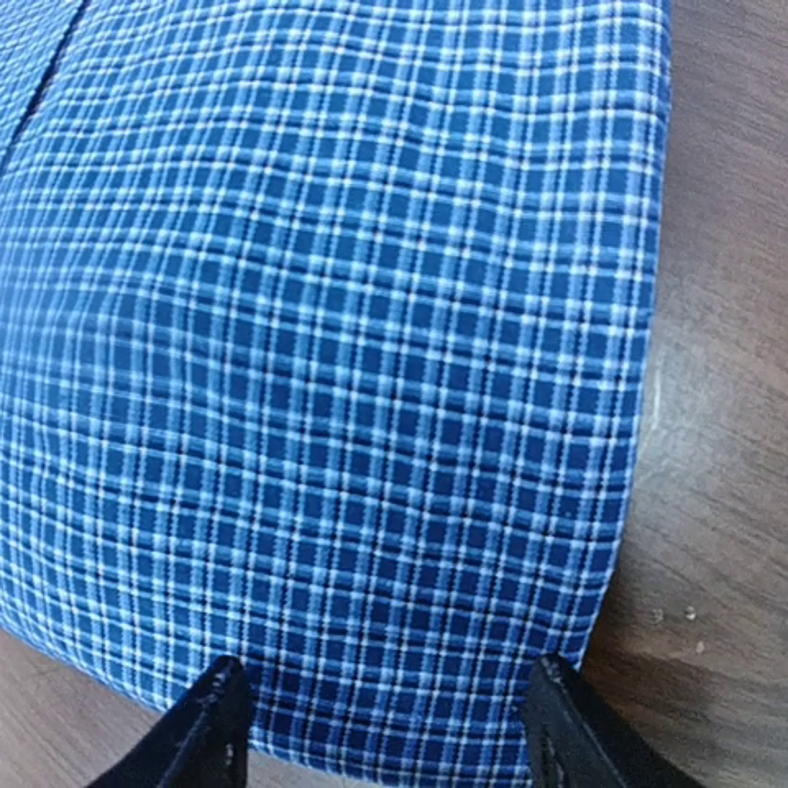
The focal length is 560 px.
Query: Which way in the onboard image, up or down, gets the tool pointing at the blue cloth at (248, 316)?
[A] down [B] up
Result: B
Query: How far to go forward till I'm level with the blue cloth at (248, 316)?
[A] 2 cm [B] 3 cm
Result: B
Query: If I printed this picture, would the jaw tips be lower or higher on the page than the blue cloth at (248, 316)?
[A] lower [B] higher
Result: A
